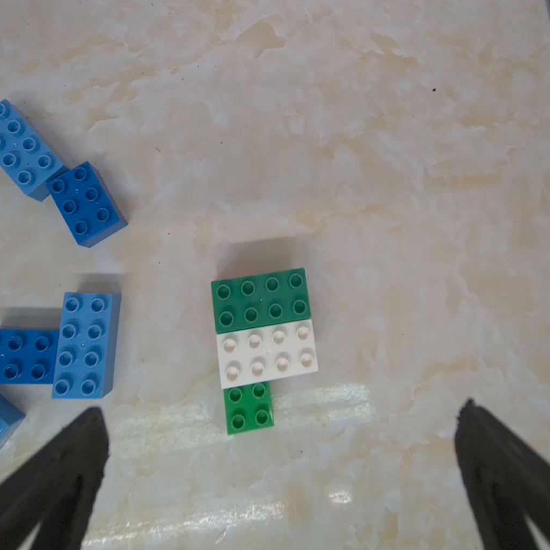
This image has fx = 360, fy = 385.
Q1. Discarding the one that sits lower in the picture, which of the green lego brick at (265,299) or the dark blue brick at (82,198) is kept?
A1. the dark blue brick

Q2. Reading the image from its top edge downward, does the dark blue brick at (82,198) come after the green lego brick at (265,299)?
A2. no

Q3. Mirror the photo across its vertical centre line. From the dark blue brick at (82,198), which way is the green lego brick at (265,299) now, left or right?
A3. left

Q4. If a tool sweeps the dark blue brick at (82,198) rightward in the camera image, does the dark blue brick at (82,198) get closer to the white lego brick at (265,353)?
A4. yes

